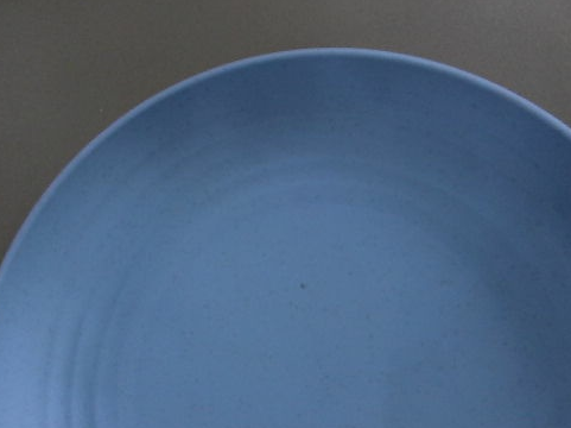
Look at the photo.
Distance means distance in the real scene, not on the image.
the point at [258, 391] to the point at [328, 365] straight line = 2.5 cm
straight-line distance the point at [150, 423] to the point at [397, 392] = 8.3 cm
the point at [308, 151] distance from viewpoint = 18.8 cm
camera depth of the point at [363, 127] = 18.1 cm
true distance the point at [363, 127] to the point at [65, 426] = 13.9 cm
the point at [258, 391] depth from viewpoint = 18.7 cm
